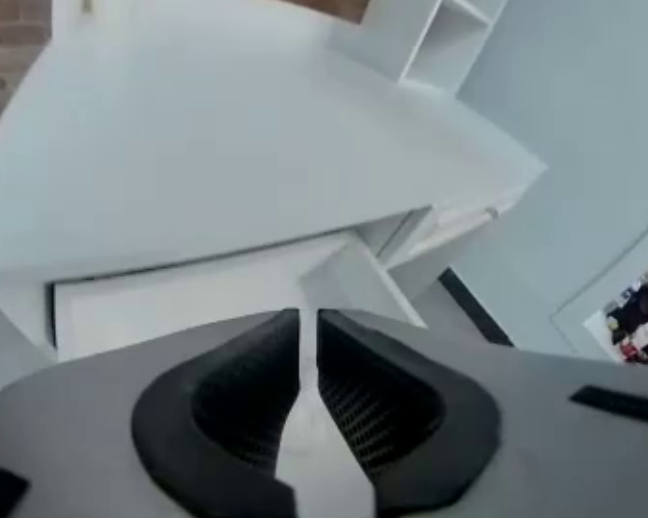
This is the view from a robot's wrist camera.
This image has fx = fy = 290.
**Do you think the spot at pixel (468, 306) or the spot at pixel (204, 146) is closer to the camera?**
The nearer one is the spot at pixel (204, 146).

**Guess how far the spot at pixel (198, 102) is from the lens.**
248 millimetres or so.

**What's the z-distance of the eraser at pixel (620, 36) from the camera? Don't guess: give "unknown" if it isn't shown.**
unknown

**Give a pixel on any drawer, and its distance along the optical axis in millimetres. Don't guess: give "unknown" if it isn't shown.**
(198, 296), 291 millimetres

